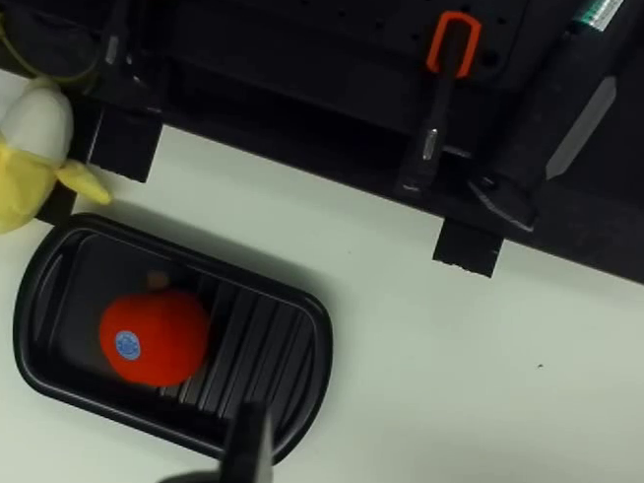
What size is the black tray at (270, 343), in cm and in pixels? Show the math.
True span ≈ 25.6 cm
Edges: (21, 286), (322, 398)
Span in the image = √((322 − 21)² + (398 − 286)²) = 321 px
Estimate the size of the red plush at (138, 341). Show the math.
True span ≈ 7.8 cm
Edges: (101, 348), (207, 331)
Span in the image = √((207 − 101)² + (348 − 331)²) = 107 px
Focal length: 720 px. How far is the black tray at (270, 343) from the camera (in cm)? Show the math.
Distance = focal length × true span ÷ span in the image = 720 × 25.6 ÷ 321 = 57.4 cm
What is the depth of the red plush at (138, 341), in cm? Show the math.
Distance = focal length × true span ÷ span in the image = 720 × 7.8 ÷ 107 = 52.5 cm
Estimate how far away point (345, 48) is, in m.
0.49
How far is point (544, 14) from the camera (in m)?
0.47
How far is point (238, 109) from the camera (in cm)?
56.8
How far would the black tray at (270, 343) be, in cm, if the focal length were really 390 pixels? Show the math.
Distance = focal length × true span ÷ span in the image = 390 × 25.6 ÷ 321 = 31.1 cm
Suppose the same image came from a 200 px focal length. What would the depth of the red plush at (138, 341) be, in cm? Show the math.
Distance = focal length × true span ÷ span in the image = 200 × 7.8 ÷ 107 = 14.6 cm
